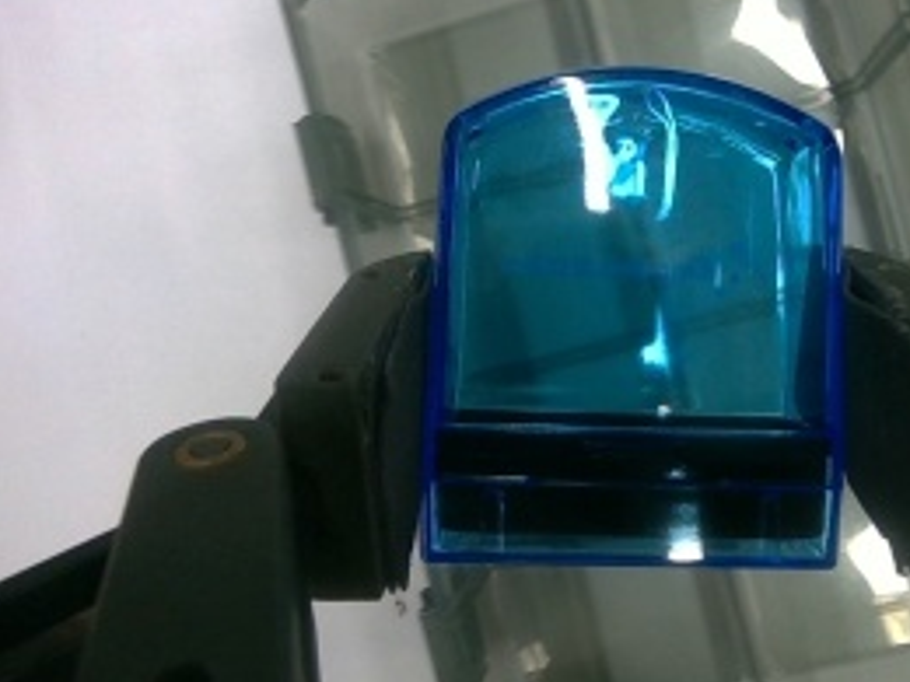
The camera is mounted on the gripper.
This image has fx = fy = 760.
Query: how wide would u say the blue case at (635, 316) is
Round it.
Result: Roughly 5 cm
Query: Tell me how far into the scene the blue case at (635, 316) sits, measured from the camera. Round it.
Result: Roughly 9 cm
